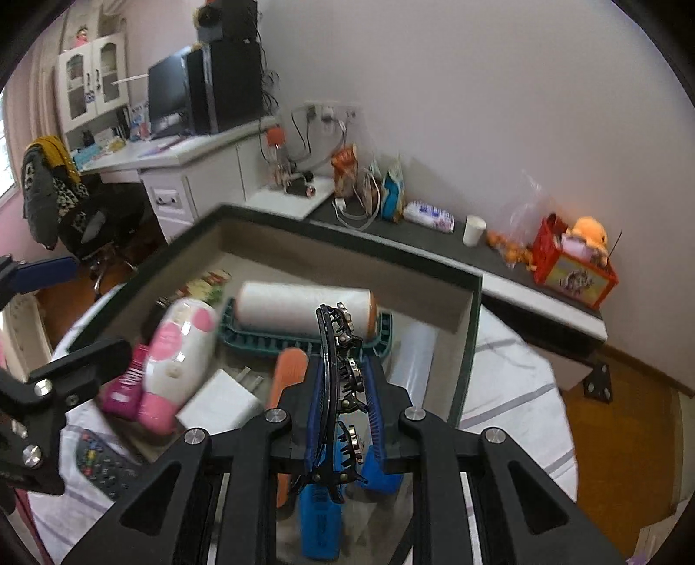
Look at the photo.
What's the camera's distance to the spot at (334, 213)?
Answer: Relative to the camera, the spot at (334, 213) sits at a depth of 94.3 cm.
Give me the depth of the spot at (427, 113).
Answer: From the viewpoint of this photo, the spot at (427, 113) is 72.0 cm away.
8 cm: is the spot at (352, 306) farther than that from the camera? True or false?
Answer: True.
